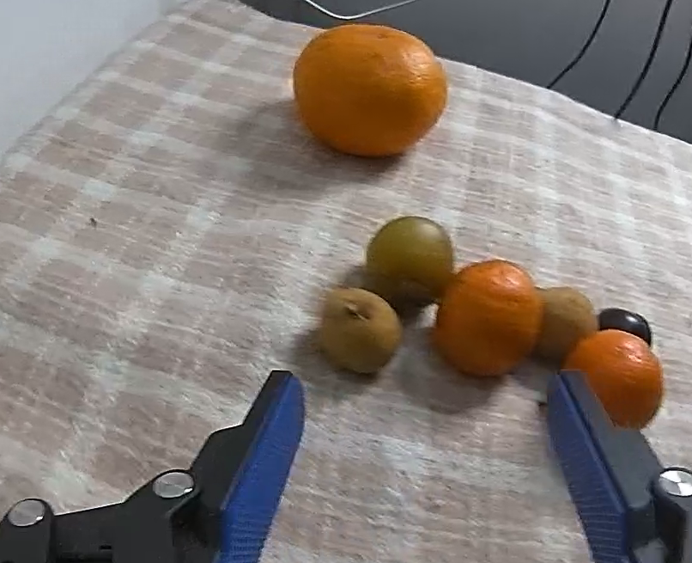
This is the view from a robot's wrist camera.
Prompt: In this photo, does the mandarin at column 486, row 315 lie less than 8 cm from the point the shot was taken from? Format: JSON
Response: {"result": false}

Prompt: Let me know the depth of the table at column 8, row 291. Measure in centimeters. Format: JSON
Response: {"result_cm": 16.5}

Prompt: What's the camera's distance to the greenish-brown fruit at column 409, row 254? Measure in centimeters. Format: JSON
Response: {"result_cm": 17.9}

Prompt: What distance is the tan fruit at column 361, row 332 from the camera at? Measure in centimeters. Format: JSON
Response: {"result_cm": 16.4}

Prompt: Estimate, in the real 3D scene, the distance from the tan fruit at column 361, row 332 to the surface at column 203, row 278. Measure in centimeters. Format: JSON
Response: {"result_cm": 6.3}

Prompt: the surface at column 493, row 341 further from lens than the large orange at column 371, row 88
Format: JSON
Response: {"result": false}

